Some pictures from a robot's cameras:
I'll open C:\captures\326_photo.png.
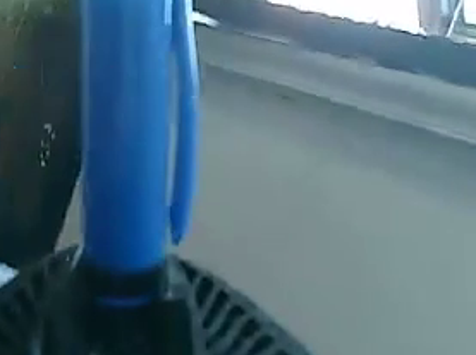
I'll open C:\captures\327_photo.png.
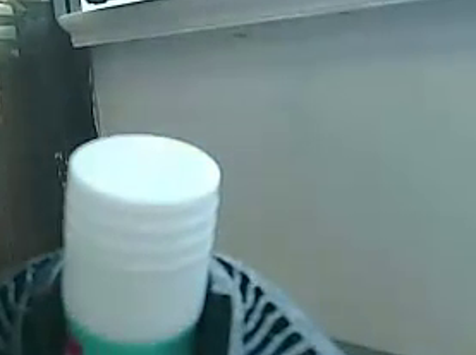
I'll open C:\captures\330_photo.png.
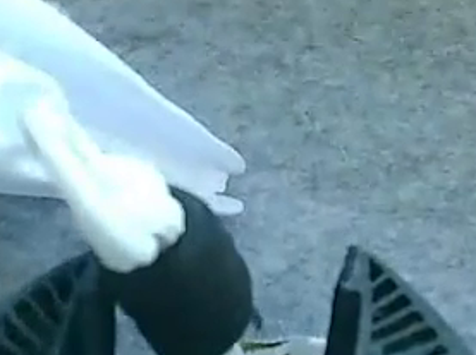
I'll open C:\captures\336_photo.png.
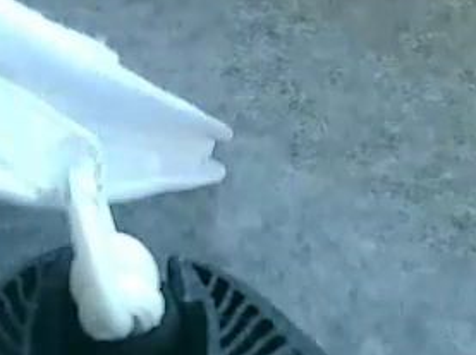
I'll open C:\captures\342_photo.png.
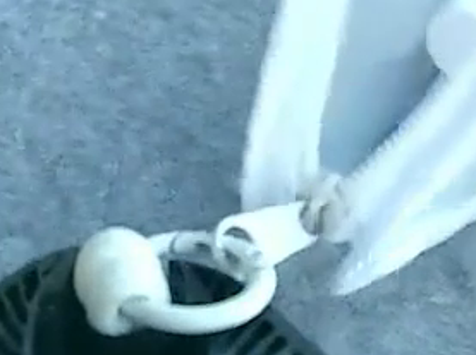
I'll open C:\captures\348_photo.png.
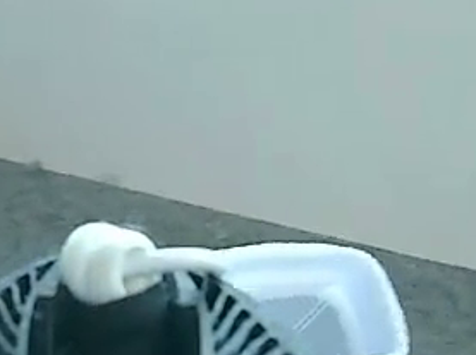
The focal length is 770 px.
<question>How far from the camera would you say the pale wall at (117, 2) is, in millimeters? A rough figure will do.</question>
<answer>524 millimeters, roughly.</answer>
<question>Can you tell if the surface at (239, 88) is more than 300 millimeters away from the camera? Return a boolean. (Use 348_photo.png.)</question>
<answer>true</answer>
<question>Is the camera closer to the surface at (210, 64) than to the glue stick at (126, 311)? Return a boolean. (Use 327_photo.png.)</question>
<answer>false</answer>
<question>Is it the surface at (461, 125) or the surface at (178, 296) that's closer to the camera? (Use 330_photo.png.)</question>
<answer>That would be the surface at (178, 296).</answer>
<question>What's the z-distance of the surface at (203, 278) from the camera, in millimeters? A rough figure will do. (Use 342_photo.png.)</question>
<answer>Close to 118 millimeters.</answer>
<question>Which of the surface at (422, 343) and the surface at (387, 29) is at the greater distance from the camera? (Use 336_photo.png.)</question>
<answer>The surface at (387, 29) is further.</answer>
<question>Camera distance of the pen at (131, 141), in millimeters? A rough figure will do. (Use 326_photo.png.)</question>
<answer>That's 107 millimeters.</answer>
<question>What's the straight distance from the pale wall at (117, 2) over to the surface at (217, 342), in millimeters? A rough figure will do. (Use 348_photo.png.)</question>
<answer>Around 449 millimeters.</answer>
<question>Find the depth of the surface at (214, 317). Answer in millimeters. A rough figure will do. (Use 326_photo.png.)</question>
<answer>The surface at (214, 317) sits about 111 millimeters away.</answer>
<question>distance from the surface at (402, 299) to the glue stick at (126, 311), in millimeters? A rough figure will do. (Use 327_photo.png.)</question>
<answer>I get 456 millimeters.</answer>
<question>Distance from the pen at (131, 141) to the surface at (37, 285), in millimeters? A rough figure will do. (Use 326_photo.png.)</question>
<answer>Approximately 28 millimeters.</answer>
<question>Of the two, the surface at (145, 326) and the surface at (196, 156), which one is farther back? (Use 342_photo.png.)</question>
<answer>The more distant is the surface at (196, 156).</answer>
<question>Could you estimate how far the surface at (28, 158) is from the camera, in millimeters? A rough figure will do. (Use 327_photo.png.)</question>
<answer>737 millimeters from the camera.</answer>
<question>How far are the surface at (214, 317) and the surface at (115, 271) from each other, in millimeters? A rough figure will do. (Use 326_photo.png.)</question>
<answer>My estimate is 16 millimeters.</answer>
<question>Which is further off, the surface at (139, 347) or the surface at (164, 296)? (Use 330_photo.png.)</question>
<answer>The surface at (139, 347) is the more distant one.</answer>
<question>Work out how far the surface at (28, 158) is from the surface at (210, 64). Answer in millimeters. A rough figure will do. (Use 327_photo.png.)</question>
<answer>That's roughly 225 millimeters.</answer>
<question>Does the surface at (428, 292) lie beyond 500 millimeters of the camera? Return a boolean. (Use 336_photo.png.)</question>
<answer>false</answer>
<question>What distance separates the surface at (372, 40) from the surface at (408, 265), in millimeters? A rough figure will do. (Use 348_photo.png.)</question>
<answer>Around 159 millimeters, point to point.</answer>
